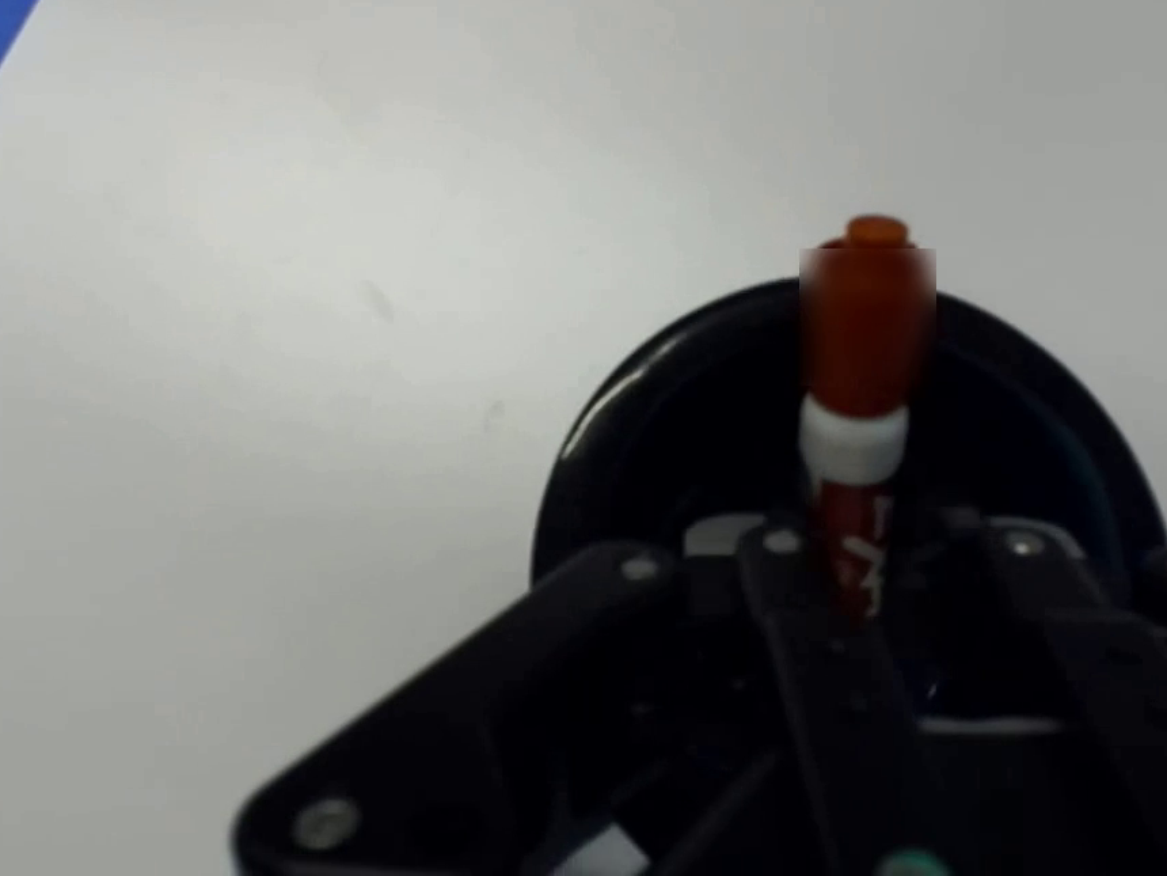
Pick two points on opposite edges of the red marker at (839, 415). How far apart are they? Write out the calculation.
Physical span ≈ 1.7 cm
Endpoints: (799, 415), (909, 415)
Apparent span = 909 - 799 = 110 px
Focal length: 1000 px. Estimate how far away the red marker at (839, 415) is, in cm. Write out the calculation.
Distance = focal length × physical span / apparent span = 1000 × 1.7 / 110 = 15.5 cm
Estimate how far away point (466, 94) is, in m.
0.283
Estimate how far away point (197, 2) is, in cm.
28.8
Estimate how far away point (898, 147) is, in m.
0.283
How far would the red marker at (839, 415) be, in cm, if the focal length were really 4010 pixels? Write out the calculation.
Distance = focal length × physical span / apparent span = 4010 × 1.7 / 110 = 62.0 cm
